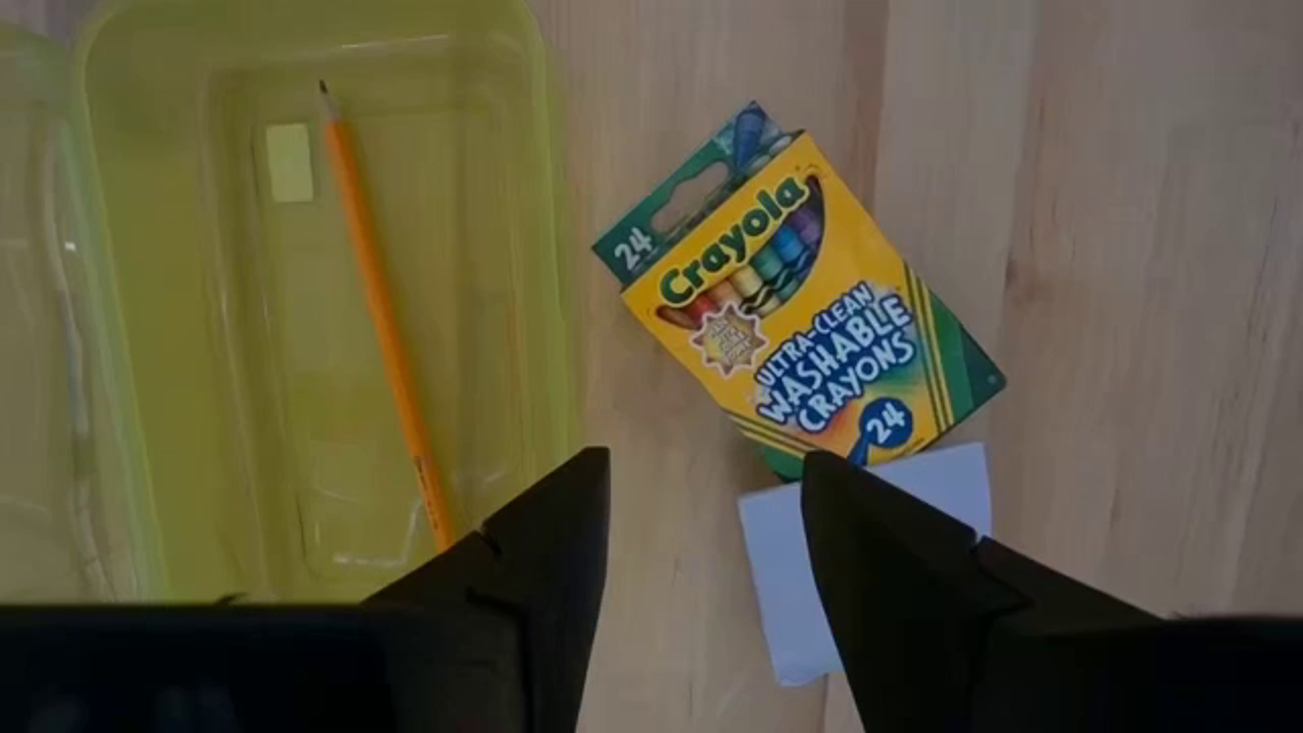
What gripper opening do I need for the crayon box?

about 0.07m

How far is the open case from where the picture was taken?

about 0.22m

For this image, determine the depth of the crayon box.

about 0.20m

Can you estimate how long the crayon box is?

about 0.12m

